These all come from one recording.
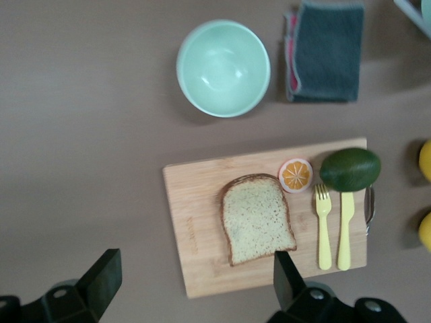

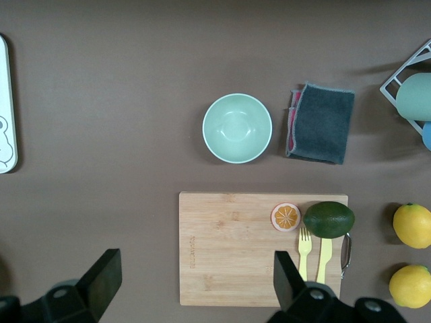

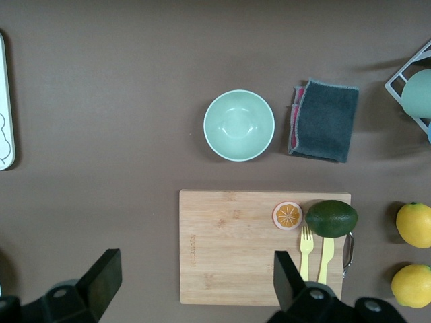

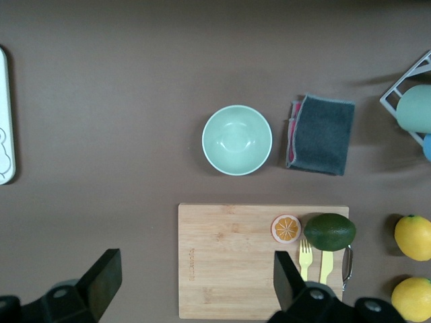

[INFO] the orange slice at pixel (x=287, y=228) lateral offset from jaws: 148 millimetres right.
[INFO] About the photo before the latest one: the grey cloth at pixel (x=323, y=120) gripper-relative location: 207 millimetres right, then 99 millimetres up, then 319 millimetres forward.
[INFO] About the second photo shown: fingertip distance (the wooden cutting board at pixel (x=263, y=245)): 381 millimetres.
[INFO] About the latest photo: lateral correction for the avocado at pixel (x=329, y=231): Right.
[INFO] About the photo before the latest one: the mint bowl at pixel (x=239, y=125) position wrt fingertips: 55 millimetres right, then 91 millimetres up, then 326 millimetres forward.
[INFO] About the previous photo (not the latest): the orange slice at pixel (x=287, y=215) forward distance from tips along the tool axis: 326 millimetres.
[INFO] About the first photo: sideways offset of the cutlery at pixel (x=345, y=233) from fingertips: 233 millimetres right.
